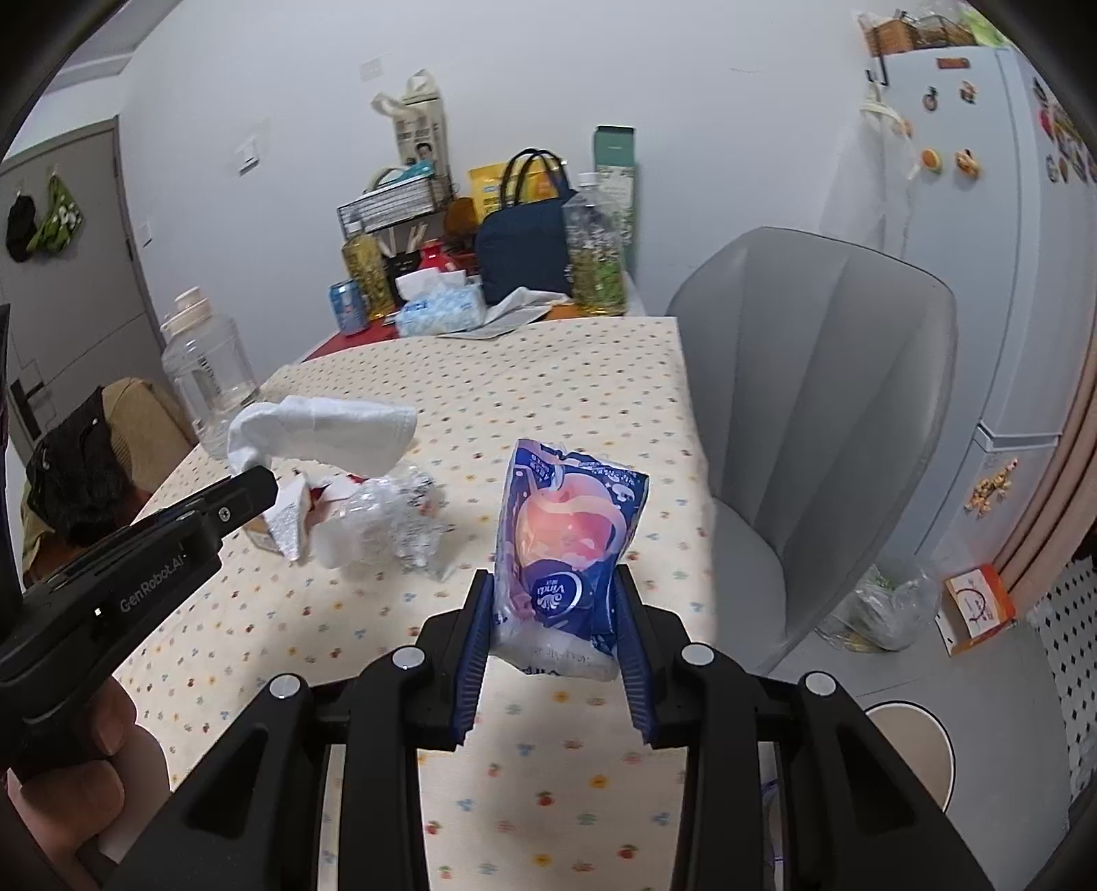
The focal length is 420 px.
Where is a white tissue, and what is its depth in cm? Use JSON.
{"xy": [348, 434], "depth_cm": 16.5}
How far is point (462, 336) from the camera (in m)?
0.598
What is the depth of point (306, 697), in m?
0.061
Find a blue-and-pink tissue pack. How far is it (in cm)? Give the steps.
Position in the image: (569, 518)
Opposite edges: (496, 551), (613, 570)
Size in the image = √((613 − 496)² + (570 − 551)²) = 119 px
True size ≈ 3.4 cm
Distance = focal length × true size ÷ size in the image = 420 × 3.4 ÷ 119 = 12.0 cm
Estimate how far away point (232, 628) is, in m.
0.235
